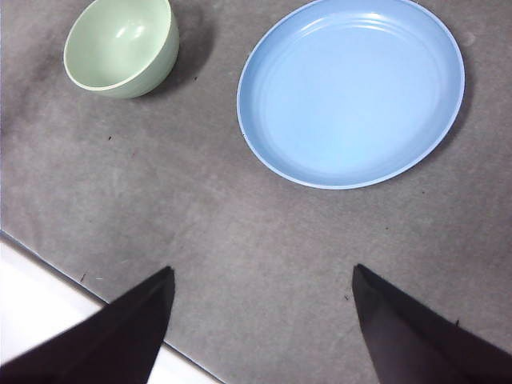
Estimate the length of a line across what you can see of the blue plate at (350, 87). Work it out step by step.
Physical size ≈ 20.0 cm
Edges: (238, 94), (462, 94)
Size in pixels = 462 − 238 = 224 px
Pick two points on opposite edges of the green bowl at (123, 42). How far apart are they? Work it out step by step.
Physical size ≈ 13.5 cm
Edges: (64, 49), (178, 49)
Size in pixels = 178 − 64 = 114 px
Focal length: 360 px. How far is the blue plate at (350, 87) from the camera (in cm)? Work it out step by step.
Depth = focal length × physical size / size in pixels = 360 × 20.0 / 224 = 32.1 cm
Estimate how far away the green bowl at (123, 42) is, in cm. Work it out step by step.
Depth = focal length × physical size / size in pixels = 360 × 13.5 / 114 = 42.6 cm
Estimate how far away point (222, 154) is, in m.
0.38
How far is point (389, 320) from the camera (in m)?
0.09
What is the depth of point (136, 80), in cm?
37.0
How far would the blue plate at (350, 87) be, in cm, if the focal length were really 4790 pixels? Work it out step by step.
Depth = focal length × physical size / size in pixels = 4790 × 20.0 / 224 = 427.7 cm
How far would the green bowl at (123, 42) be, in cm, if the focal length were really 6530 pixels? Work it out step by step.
Depth = focal length × physical size / size in pixels = 6530 × 13.5 / 114 = 773.3 cm
